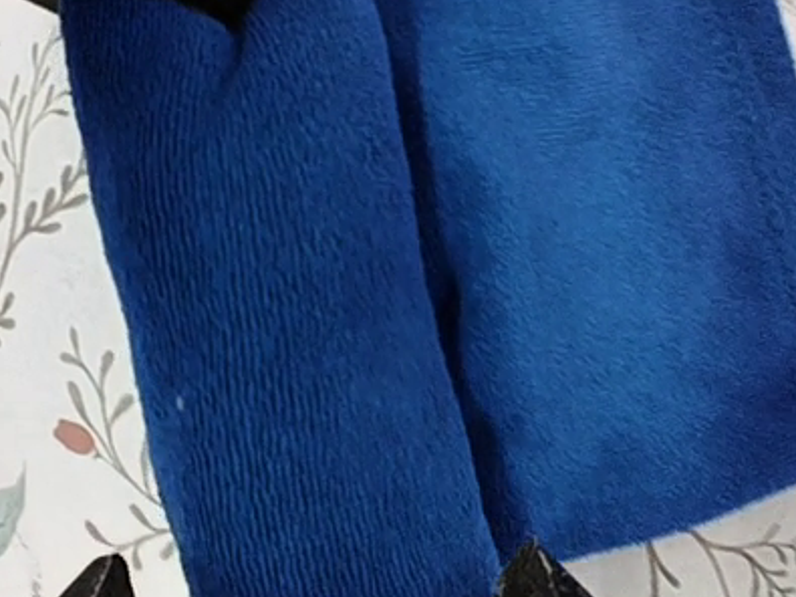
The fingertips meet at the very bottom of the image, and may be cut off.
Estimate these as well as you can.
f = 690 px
What direction, left or right, puts the gripper in line with the royal blue towel at <625, 224>? Answer: Right.
